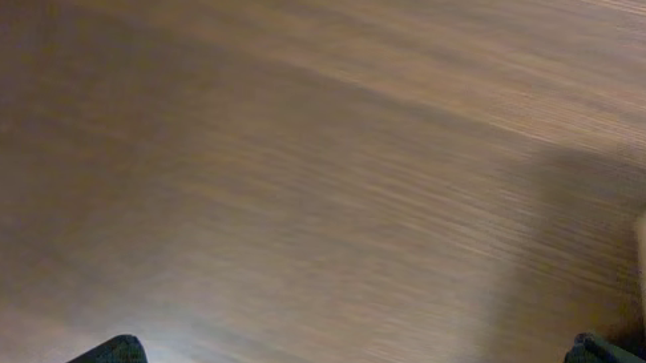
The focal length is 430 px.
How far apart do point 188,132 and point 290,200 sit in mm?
111

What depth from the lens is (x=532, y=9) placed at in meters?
0.353

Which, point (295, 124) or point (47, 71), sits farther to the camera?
point (47, 71)

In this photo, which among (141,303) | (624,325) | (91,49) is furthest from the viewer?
(91,49)

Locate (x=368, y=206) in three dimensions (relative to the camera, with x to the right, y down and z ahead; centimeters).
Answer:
(3.9, 2.2, 36.2)

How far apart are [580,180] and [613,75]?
0.091 m

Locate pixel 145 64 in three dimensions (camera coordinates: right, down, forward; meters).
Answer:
(-0.159, -0.105, 0.410)

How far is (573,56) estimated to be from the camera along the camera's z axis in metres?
0.343

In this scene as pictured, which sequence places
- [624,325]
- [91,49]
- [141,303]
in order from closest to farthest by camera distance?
[624,325] → [141,303] → [91,49]

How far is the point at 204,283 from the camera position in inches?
15.03

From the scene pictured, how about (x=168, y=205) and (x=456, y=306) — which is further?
(x=168, y=205)

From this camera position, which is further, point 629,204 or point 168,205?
point 168,205

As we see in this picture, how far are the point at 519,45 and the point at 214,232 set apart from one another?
0.304m

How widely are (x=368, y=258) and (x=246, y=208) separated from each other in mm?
114

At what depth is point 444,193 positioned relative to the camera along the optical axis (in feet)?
1.155

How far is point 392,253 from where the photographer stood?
35.5 cm

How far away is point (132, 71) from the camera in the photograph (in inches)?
16.20

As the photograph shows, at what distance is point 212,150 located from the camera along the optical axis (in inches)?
15.40

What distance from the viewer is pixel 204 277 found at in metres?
0.382

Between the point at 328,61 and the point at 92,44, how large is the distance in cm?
22.1

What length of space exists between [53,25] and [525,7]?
42.5 centimetres

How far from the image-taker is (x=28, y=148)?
1.388 feet

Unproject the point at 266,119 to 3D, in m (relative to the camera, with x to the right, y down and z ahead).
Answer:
(-0.048, -0.054, 0.385)
